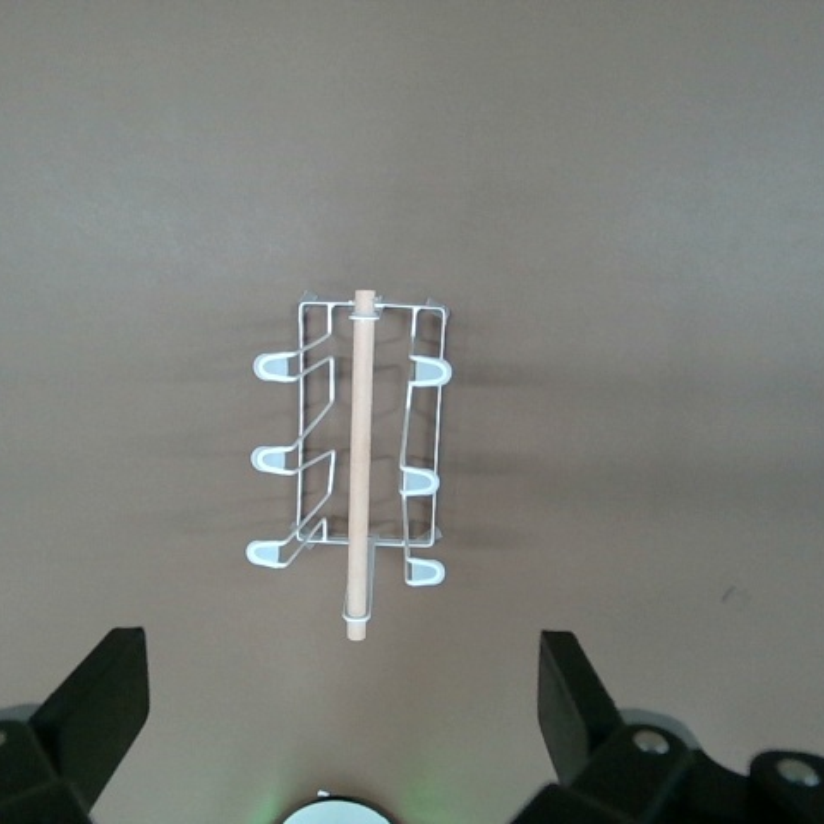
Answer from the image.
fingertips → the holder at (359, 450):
30 cm
